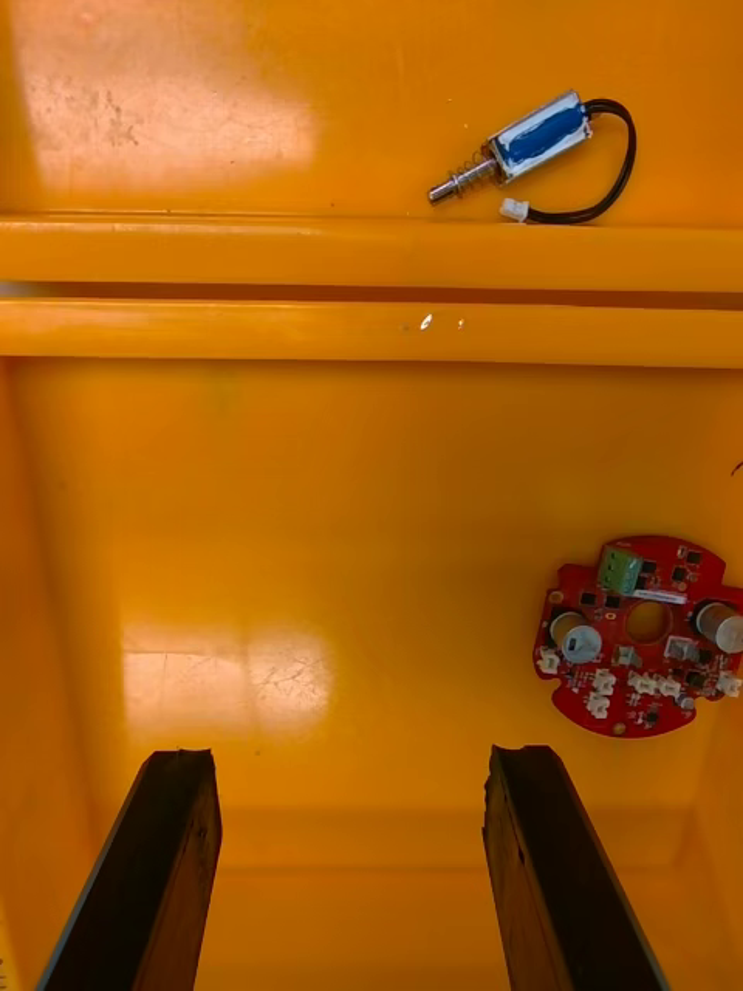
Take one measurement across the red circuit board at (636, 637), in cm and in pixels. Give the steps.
Physical size ≈ 7.1 cm
Edges: (537, 637), (703, 637)
Apparent size = 703 − 537 = 166 px
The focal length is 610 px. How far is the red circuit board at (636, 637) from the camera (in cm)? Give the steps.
Distance from the camera = focal length × physical size / apparent size = 610 × 7.1 / 166 = 26.1 cm
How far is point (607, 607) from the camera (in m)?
0.252
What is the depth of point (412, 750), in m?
0.285
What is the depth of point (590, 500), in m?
0.243
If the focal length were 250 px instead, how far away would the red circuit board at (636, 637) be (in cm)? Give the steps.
Distance from the camera = focal length × physical size / apparent size = 250 × 7.1 / 166 = 10.7 cm
